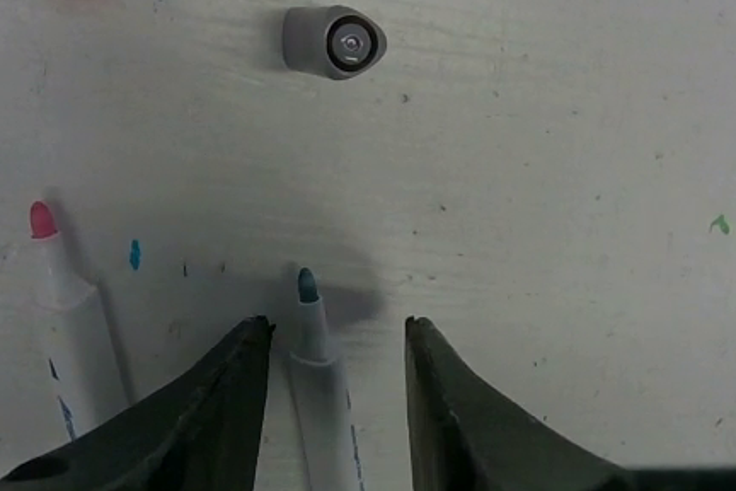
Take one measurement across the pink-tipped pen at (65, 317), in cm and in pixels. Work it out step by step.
Physical size ≈ 1.3 cm
Endpoints: (38, 325), (102, 307)
Size in pixels = √((102 - 38)² + (325 - 307)²) = 66 px
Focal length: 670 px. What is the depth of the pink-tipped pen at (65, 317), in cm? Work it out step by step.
Distance from the camera = focal length × physical size / size in pixels = 670 × 1.3 / 66 = 13.2 cm
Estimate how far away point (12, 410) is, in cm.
13.7
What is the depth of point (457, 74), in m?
0.15
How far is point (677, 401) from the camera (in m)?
0.20
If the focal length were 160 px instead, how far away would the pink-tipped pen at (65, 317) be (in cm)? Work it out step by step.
Distance from the camera = focal length × physical size / size in pixels = 160 × 1.3 / 66 = 3.2 cm
